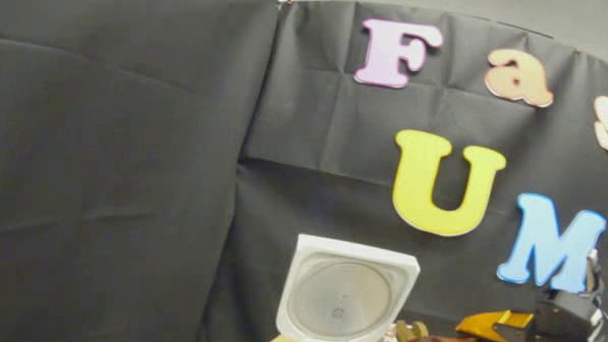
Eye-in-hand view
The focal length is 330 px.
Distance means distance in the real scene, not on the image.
Q: Please estimate how far the point at (x=250, y=105) lies from the point at (x=514, y=278).
A: 121.1 cm.
Q: Please estimate how far the point at (x=293, y=67) lies from the point at (x=96, y=96).
A: 84.0 cm.
Q: Please estimate how far the point at (x=130, y=6) lies from the point at (x=436, y=238).
A: 119.8 cm.
Q: What depth would a depth sensor at the camera report for the point at (x=293, y=67)?
A: 130.1 cm.
Q: The point at (x=96, y=96) is how far from the camera?
A: 64.2 cm.
Q: How far into the scene is the point at (x=436, y=238), counting from the camera?
A: 99.0 cm.
Q: Is the point at (x=11, y=102) less than 85 cm out from the lens? Return a boolean.
A: True
